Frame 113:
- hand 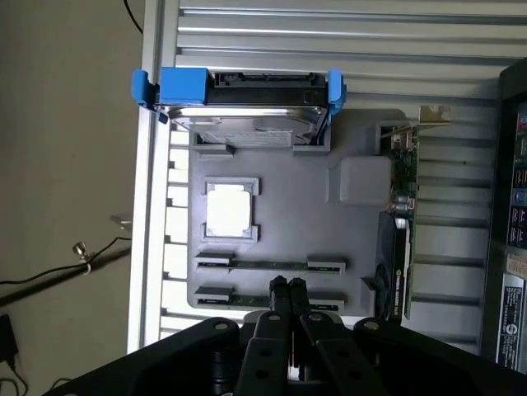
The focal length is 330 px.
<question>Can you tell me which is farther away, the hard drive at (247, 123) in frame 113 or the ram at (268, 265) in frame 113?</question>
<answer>the ram</answer>
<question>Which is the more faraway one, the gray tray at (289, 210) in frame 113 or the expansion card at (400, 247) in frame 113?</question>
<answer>The gray tray.</answer>
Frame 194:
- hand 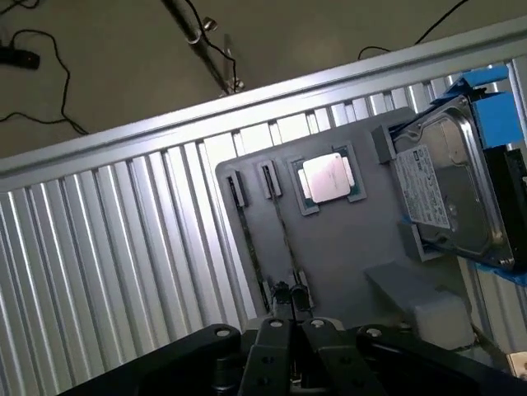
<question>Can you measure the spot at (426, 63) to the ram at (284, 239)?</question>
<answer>Roughly 8.9 inches.</answer>
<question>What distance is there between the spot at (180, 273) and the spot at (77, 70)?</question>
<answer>I'd say 48.4 inches.</answer>
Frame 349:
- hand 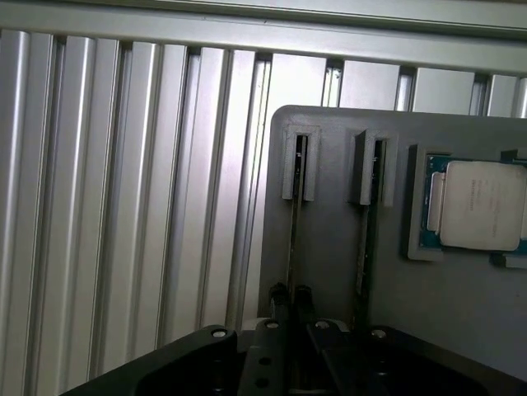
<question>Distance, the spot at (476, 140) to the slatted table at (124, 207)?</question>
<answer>Roughly 7.7 inches.</answer>
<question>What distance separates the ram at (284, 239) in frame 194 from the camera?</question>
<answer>I'd say 12.7 inches.</answer>
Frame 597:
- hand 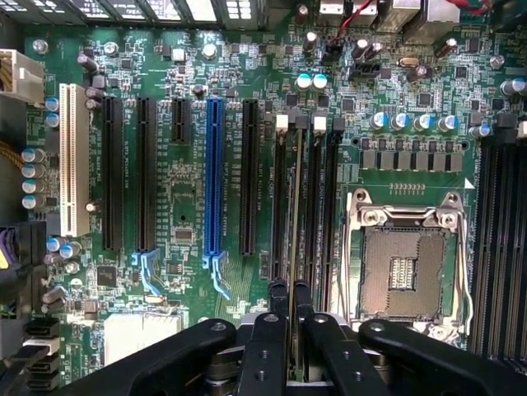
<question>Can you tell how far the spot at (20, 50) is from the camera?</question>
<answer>Depth: 7.5 inches.</answer>
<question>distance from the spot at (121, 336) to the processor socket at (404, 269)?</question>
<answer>Approximately 6.9 inches.</answer>
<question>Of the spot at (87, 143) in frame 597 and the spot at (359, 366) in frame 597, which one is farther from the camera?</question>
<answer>The spot at (87, 143) in frame 597.</answer>
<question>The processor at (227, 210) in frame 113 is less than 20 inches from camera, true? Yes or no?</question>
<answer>Yes</answer>
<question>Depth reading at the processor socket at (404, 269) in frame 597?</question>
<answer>7.8 inches or so.</answer>
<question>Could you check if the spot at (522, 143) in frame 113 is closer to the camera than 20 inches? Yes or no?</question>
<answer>Yes</answer>
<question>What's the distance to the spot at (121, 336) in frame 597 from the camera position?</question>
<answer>The spot at (121, 336) in frame 597 sits about 7.6 inches away.</answer>
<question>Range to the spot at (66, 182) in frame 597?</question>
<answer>Close to 7.1 inches.</answer>
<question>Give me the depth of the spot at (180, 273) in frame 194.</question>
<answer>I'd say 13.5 inches.</answer>
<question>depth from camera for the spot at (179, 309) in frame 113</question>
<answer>Roughly 13.8 inches from the viewpoint.</answer>
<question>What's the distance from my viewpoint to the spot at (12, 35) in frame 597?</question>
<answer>7.3 inches, roughly.</answer>
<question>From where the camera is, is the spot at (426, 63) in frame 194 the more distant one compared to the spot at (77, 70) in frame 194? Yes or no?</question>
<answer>No</answer>
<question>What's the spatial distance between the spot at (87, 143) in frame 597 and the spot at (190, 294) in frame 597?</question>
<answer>Roughly 4.3 inches in a straight line.</answer>
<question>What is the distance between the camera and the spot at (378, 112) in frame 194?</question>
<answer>Around 12.8 inches.</answer>
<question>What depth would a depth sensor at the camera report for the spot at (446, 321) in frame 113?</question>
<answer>12.7 inches from the camera.</answer>
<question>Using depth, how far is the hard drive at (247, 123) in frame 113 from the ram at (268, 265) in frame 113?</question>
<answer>Roughly 6.4 inches.</answer>
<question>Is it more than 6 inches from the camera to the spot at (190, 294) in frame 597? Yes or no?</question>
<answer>Yes</answer>
